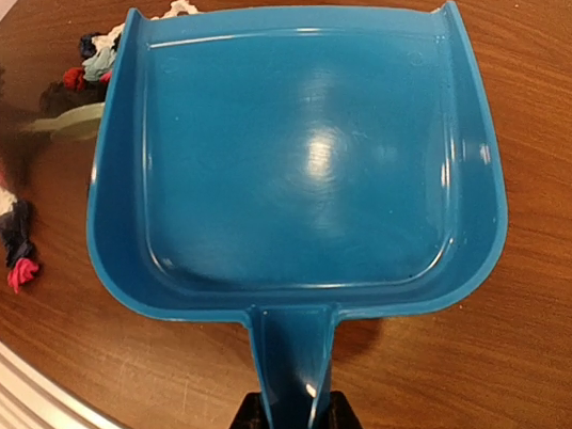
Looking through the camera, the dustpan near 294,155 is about 4.4 inches away.
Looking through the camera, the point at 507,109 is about 11.1 inches away.
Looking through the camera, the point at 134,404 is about 9.5 inches away.
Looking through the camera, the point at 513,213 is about 9.9 inches away.
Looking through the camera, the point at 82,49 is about 14.5 inches away.
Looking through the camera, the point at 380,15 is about 4.6 inches away.
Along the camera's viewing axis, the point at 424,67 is 4.4 inches out.
